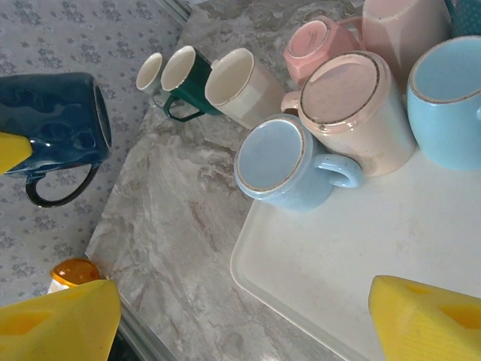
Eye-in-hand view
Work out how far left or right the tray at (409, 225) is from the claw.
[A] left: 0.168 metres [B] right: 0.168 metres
[B] right: 0.168 metres

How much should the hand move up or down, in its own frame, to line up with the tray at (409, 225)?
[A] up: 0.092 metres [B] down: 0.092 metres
[B] down: 0.092 metres

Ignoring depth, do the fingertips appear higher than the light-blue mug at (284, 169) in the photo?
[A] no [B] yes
[A] no

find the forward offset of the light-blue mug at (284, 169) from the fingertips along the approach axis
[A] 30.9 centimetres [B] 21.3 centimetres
[B] 21.3 centimetres

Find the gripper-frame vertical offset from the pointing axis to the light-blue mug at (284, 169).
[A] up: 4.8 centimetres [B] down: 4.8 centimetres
[B] down: 4.8 centimetres

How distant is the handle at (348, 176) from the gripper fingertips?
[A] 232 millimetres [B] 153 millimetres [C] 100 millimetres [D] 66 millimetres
[A] 232 millimetres

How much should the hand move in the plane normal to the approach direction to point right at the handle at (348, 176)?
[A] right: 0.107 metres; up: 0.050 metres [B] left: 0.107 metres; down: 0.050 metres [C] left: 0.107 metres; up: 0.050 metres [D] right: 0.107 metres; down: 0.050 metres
[D] right: 0.107 metres; down: 0.050 metres

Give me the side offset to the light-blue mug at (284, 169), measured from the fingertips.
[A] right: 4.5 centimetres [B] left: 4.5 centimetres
[A] right: 4.5 centimetres

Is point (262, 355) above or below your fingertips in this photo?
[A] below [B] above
[A] below

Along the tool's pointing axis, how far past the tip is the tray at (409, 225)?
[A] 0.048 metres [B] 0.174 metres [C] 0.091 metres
[B] 0.174 metres

